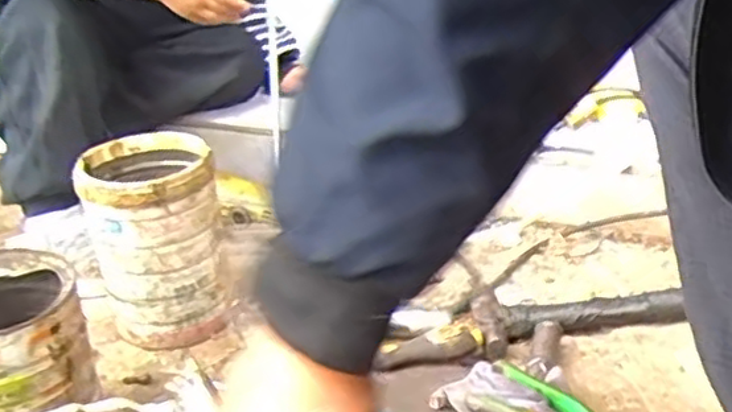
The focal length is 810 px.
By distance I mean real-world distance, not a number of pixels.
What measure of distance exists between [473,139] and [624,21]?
0.265 feet

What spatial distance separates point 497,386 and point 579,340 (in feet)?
0.530

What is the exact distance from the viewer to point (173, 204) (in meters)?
0.787

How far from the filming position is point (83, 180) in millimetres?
792

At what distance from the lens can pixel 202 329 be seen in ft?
2.834

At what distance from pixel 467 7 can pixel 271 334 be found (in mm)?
165

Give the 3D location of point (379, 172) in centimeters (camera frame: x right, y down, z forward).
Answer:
(0.6, -1.4, 32.7)

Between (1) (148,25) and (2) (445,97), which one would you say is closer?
(2) (445,97)

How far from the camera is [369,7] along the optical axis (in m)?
0.327

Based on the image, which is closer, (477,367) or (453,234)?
(453,234)

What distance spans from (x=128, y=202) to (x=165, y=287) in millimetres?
102

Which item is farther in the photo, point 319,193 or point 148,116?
point 148,116

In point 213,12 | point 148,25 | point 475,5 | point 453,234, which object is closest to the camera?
point 475,5

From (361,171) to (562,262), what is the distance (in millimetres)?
670

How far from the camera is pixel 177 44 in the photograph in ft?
3.702

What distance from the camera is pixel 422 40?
320 mm

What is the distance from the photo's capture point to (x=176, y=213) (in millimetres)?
794

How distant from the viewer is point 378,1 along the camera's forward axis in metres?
0.324

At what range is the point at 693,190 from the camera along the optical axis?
1.532 feet

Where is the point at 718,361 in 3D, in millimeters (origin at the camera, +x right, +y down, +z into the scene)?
(229, 101, 508)

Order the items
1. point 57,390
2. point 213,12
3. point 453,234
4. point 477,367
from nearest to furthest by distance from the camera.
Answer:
point 453,234, point 57,390, point 477,367, point 213,12

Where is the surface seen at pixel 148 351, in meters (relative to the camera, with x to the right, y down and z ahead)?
(-0.225, 0.152, 0.859)

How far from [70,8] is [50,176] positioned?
21.0cm
